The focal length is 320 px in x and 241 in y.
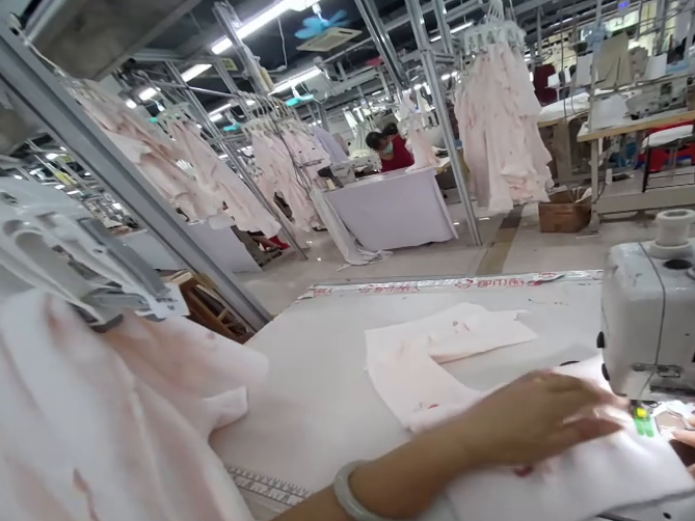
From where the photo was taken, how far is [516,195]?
2178 millimetres

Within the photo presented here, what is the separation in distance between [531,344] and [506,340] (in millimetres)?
30

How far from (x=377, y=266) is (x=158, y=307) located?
8.511 ft

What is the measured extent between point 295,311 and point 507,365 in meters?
0.451

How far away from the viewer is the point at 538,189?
214.4 centimetres

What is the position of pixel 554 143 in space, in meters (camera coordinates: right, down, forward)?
(1.877, -1.376, 2.872)

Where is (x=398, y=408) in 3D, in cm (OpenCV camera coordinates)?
(5.8, 21.9, 33.3)

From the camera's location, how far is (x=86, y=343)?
0.256 m

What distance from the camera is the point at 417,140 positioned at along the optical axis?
92.86 inches

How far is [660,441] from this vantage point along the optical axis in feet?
0.691

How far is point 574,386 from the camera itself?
0.239 metres

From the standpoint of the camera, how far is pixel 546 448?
20.8cm

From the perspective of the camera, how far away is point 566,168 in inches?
117.16

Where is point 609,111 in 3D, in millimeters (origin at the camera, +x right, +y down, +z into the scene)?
(1308, -971, 1573)

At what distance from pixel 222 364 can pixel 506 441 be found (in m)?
0.281

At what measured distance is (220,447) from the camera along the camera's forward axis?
39.3 cm
